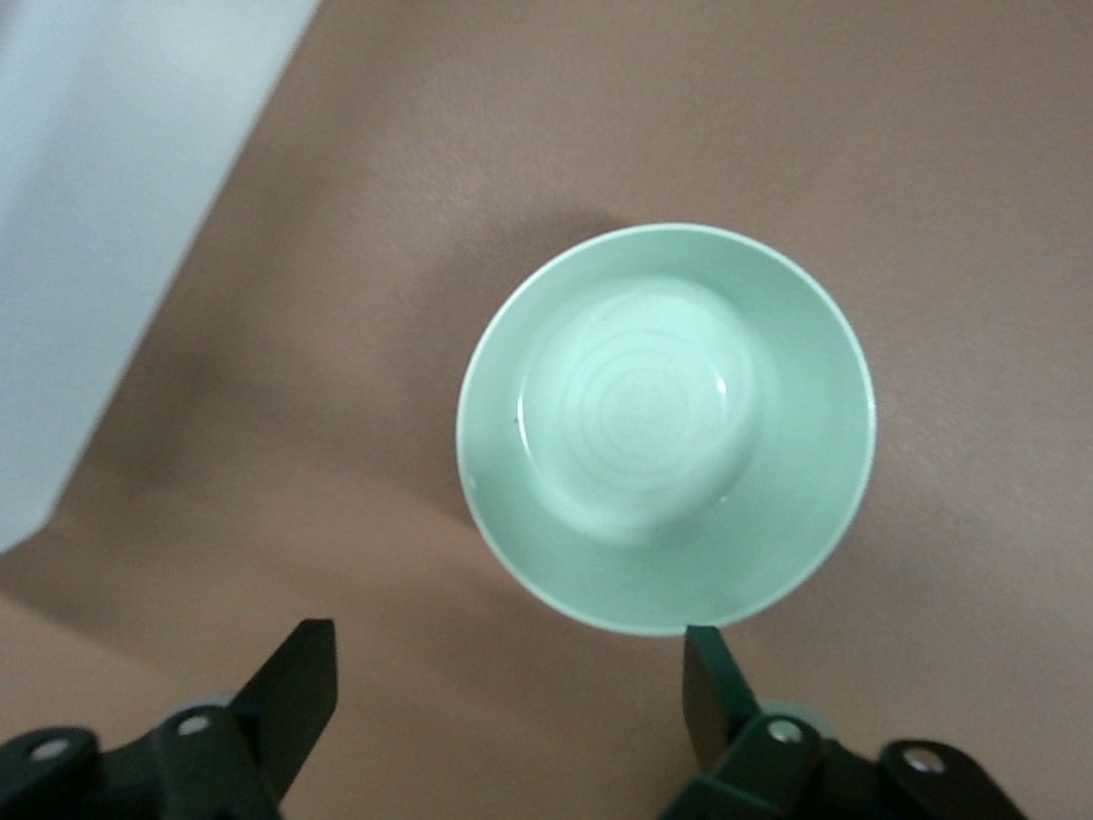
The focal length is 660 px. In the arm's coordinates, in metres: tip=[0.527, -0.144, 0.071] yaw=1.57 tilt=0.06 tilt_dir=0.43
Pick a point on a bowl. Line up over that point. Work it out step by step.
Bowl: at (668, 446)
Where the gripper would land: (517, 557)
Offset right in the image ≈ 0.054 m
Offset up in the image ≈ 0.040 m
Image right, in the arm's axes = (cos(yaw), sin(yaw)) = (cos(1.57), sin(1.57)) = (0.001, 1.000)
Image up, in the arm's axes = (-sin(yaw), cos(yaw)) = (-1.000, 0.001)
Move = offset right · image right + offset up · image up = 0.054 · (0.001, 1.000) + 0.040 · (-1.000, 0.001) = (-0.040, 0.054) m
Goal = tip + move = (0.527, -0.144) + (-0.040, 0.054) = (0.487, -0.090) m
Length of the move = √((-0.040)² + 0.054²) = 0.067 m
Lined up before moving (within 0.02 m)? 0.067 ≥ 0.02, so no
